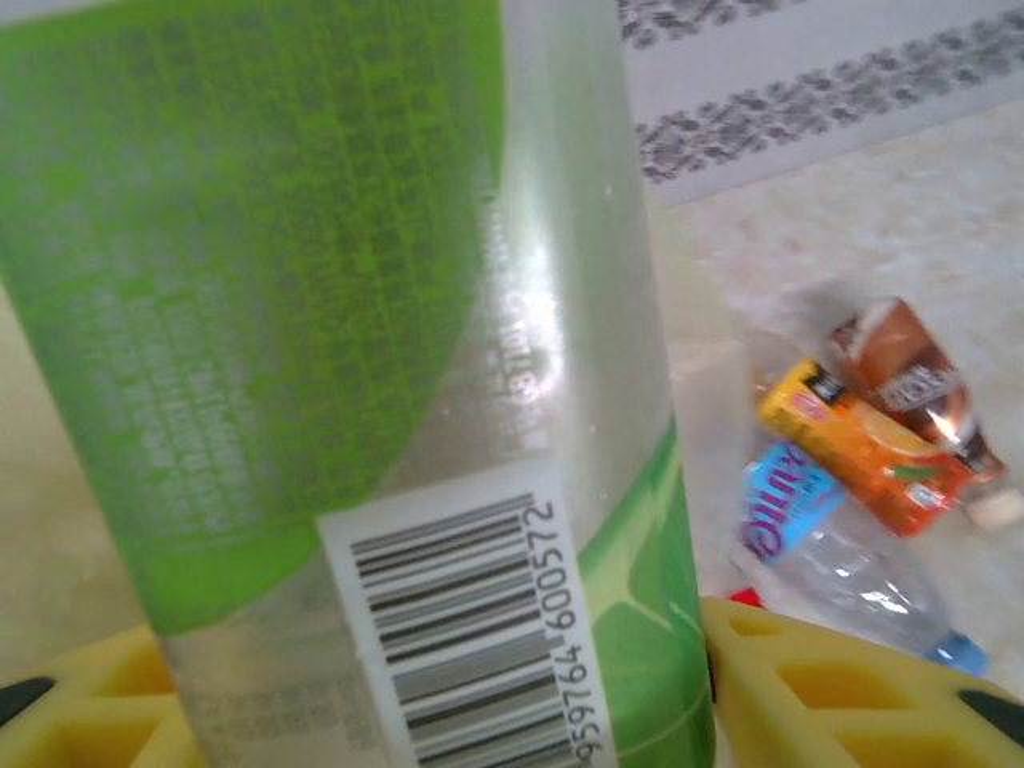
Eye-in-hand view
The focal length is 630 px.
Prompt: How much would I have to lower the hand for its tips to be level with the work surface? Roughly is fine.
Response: 354 millimeters.

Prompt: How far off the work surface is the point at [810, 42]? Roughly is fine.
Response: 131 millimeters.

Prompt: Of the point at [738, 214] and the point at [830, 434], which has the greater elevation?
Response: The point at [830, 434].

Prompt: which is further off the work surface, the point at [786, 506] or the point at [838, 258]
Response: The point at [786, 506].

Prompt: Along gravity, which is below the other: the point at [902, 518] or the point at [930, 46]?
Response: The point at [902, 518].

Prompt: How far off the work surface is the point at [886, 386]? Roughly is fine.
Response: 43 millimeters.

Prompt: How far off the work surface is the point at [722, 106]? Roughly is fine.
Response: 97 millimeters.

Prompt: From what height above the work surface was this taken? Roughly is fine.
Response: 452 millimeters.

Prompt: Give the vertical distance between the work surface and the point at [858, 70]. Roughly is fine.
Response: 91 millimeters.

